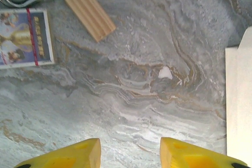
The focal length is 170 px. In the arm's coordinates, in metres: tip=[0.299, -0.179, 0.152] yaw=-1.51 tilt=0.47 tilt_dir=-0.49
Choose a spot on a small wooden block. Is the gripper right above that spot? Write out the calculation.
Small wooden block: at (90, 7)
Spot straight below the gripper: (103, 104)
Gap right in the picture ≈ -0.016 m
Gap up in the picture ≈ 0.116 m
Picture right, in the arm's axes = (cos(yaw), sin(yaw)) = (cos(-1.51), sin(-1.51)) = (0.061, -0.998)
Picture up, in the arm's axes = (-sin(yaw), cos(yaw)) = (0.998, 0.061)
Move = gap right × picture right + gap up × picture up = -0.016 × (0.061, -0.998) + 0.116 × (0.998, 0.061) = (0.115, 0.023) m
Target = tip + move = (0.299, -0.179) + (0.115, 0.023) = (0.414, -0.156) m
Length of the move = √(0.115² + 0.023²) = 0.117 m
Lined up (within 0.02 m)? 0.117 ≥ 0.02, so no
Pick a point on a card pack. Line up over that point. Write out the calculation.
Card pack: at (16, 37)
Spot straight below the gripper: (103, 104)
Gap right in the picture ≈ -0.092 m
Gap up in the picture ≈ 0.079 m
Picture right, in the arm's axes = (cos(yaw), sin(yaw)) = (cos(-1.51), sin(-1.51)) = (0.061, -0.998)
Picture up, in the arm's axes = (-sin(yaw), cos(yaw)) = (0.998, 0.061)
Move = gap right × picture right + gap up × picture up = -0.092 × (0.061, -0.998) + 0.079 × (0.998, 0.061) = (0.073, 0.097) m
Target = tip + move = (0.299, -0.179) + (0.073, 0.097) = (0.372, -0.082) m
Length of the move = √(0.073² + 0.097²) = 0.121 m
Lined up before the move (within 0.02 m)? 0.121 ≥ 0.02, so no
